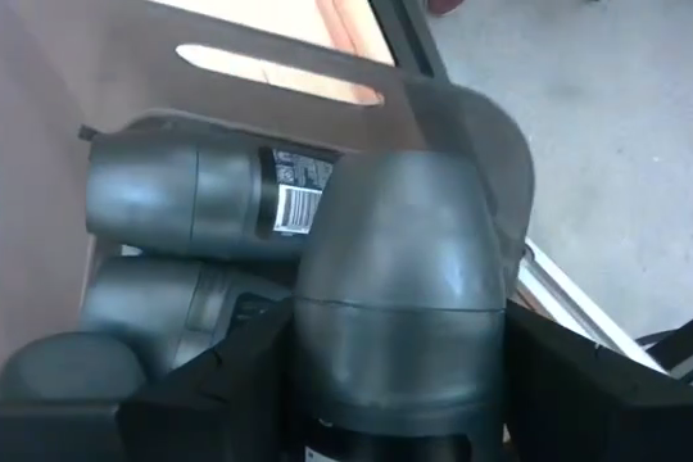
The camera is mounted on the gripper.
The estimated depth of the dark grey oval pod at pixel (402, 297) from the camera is 3.1 in.
